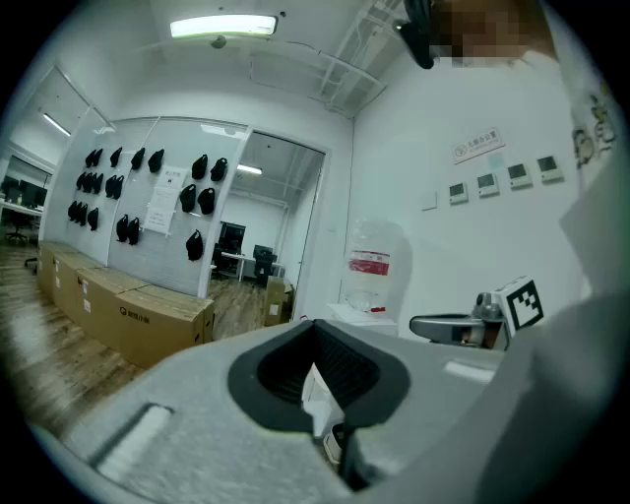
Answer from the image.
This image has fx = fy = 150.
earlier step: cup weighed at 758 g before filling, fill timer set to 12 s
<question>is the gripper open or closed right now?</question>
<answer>partly open, tips together</answer>
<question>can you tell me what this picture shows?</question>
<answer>a fisheye view from a gripper in an office, with cardboard boxes along a glass partition that has black items hung on it, an open doorway, and a water bottle by a white wall with a row of control panels.</answer>
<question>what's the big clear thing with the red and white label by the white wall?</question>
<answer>a large water bottle</answer>
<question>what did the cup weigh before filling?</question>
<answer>758 g</answer>
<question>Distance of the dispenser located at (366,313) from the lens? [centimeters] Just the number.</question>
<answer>66</answer>
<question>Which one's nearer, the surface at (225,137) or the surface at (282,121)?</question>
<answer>surface at (225,137)</answer>
